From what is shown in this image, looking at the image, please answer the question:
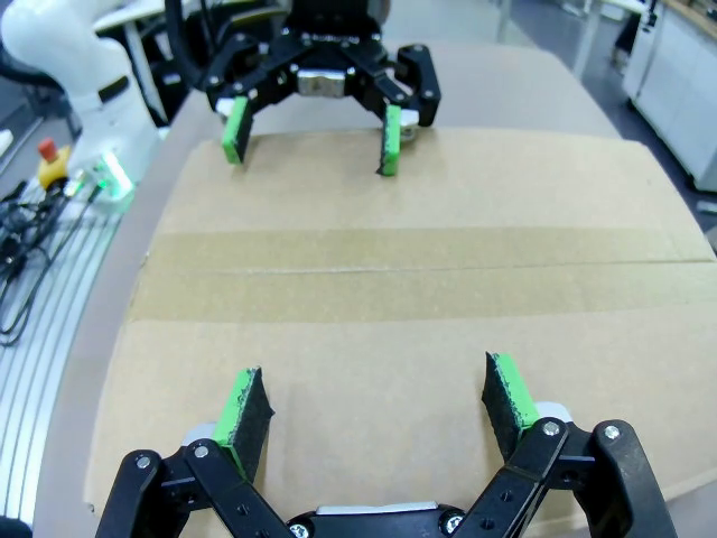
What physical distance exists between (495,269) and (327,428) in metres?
0.107

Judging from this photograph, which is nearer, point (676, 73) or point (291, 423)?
point (291, 423)

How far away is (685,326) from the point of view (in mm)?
154

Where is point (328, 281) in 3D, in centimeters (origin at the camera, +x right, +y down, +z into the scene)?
(-1.4, 0.2, 18.7)

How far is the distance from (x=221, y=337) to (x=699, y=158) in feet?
7.303

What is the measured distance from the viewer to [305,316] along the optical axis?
0.578 ft

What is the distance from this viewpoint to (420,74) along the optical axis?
0.783ft

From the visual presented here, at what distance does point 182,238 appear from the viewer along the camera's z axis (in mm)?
209

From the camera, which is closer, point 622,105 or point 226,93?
point 226,93

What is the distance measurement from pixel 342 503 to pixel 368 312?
3.20 inches

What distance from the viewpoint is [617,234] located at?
0.200 meters

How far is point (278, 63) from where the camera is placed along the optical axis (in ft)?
0.754

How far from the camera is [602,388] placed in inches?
5.56

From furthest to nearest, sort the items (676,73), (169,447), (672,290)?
(676,73) > (672,290) > (169,447)

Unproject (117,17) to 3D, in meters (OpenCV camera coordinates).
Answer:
(-0.919, -0.986, 1.128)

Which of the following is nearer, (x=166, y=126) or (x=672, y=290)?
(x=672, y=290)

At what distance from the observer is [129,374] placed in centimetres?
15.9

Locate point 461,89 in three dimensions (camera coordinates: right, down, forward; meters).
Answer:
(0.137, -0.254, 0.500)

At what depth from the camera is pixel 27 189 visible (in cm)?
65.8

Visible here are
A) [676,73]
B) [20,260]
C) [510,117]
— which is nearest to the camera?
[510,117]

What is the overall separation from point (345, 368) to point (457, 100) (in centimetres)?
43.3

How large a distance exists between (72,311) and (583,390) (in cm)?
60.0

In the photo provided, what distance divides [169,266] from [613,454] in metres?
0.204
